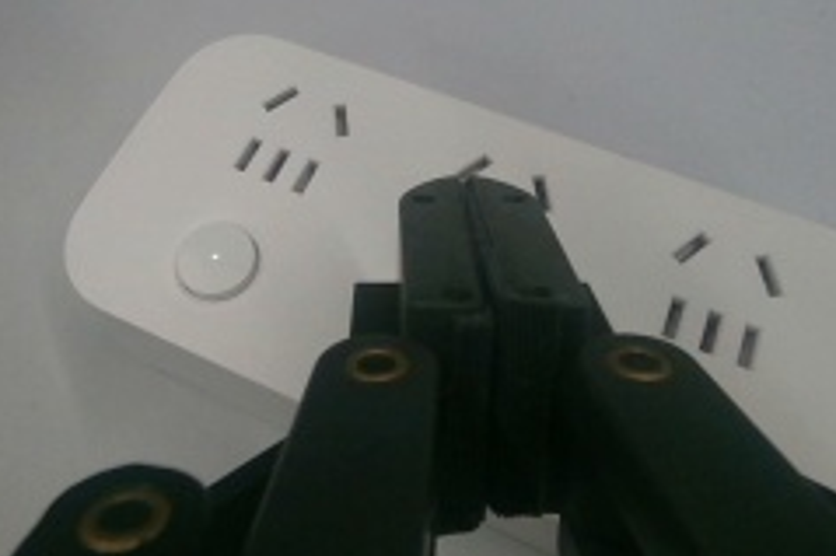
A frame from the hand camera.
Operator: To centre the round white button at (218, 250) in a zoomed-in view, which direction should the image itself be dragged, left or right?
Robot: right
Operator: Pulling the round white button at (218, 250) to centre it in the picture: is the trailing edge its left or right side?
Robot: left
